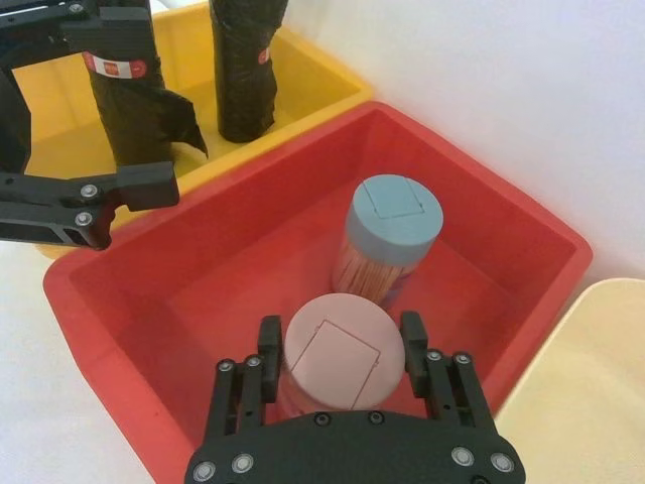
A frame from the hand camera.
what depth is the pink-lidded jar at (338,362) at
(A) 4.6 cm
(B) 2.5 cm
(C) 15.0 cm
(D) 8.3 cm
C

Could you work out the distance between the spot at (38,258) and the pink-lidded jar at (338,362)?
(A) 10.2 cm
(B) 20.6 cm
B

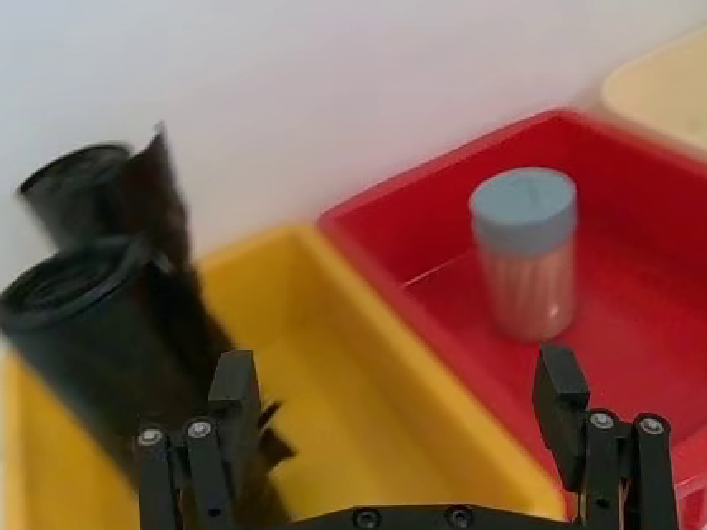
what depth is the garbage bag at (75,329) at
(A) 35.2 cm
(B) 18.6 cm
B

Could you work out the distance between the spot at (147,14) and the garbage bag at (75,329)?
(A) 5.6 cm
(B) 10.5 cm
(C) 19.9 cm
C

